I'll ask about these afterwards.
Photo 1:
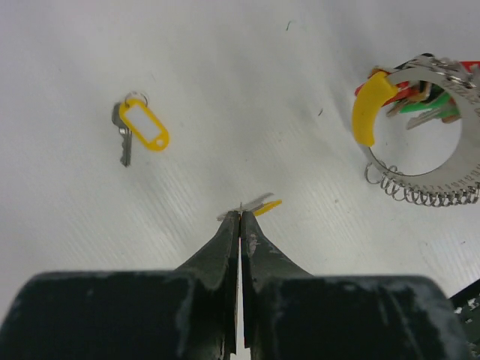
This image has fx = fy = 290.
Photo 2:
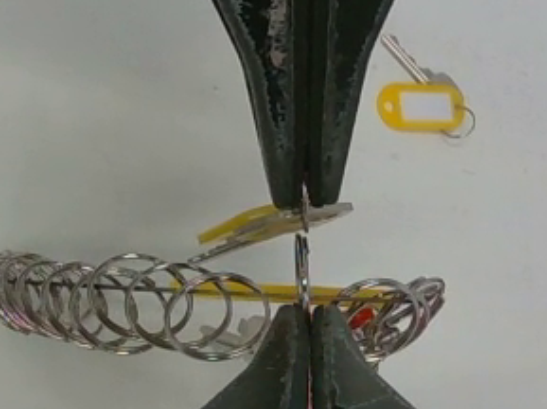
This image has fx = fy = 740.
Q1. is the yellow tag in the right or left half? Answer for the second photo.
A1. right

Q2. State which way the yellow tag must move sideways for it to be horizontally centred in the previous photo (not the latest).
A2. right

